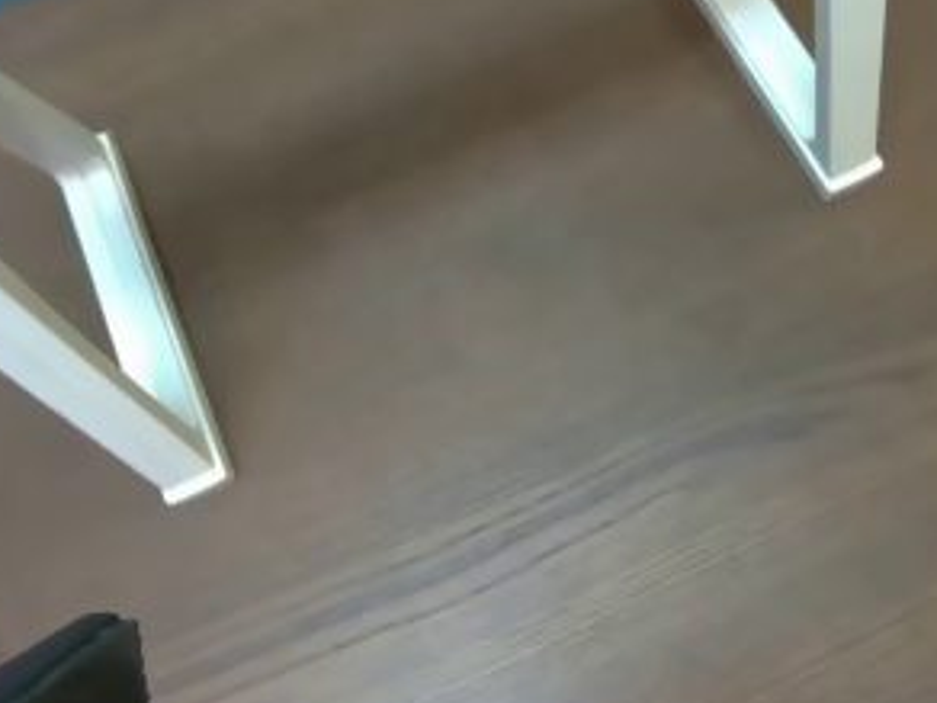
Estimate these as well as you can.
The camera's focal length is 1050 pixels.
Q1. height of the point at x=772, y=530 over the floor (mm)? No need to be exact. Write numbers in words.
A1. Zero millimetres.

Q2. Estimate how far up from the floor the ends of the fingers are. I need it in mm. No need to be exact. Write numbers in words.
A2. Two hundred ninety-five millimetres.

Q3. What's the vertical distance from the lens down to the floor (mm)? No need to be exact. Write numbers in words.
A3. Three hundred ninety-eight millimetres.

